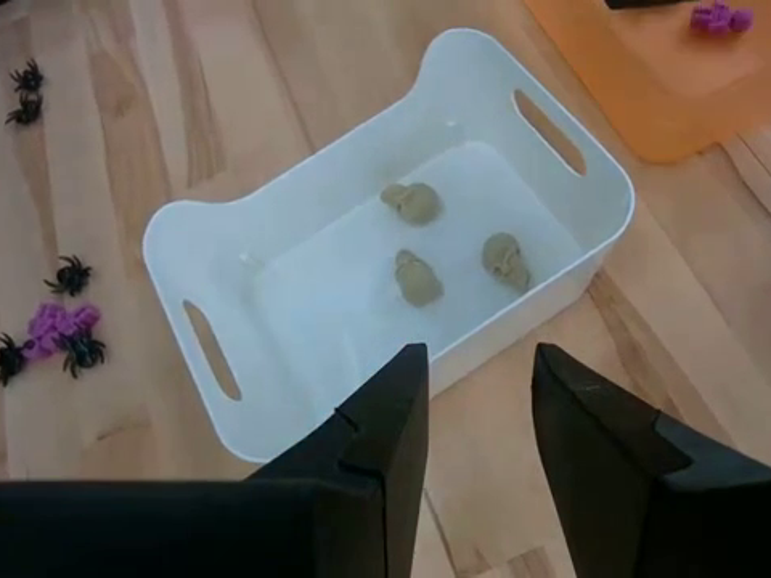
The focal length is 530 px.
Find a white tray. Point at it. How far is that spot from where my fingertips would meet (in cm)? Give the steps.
Where the fingertips would meet: at (492, 374), depth ≈ 10.9 cm
White tray: at (235, 225), depth ≈ 27.6 cm
Ahead = object depth − fingertip depth = 27.6 − 10.9 = 16.7 cm
Right of the fingertips ≈ -12.0 cm
Down from the fingertips ≈ -5.0 cm
Straight-line distance = √(ahead² + right² + down²) = √(16.7² + (-12.0)² + (-5.0)²) = 21.2 cm
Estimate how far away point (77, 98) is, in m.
0.401
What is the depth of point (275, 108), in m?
0.364
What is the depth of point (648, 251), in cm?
28.4
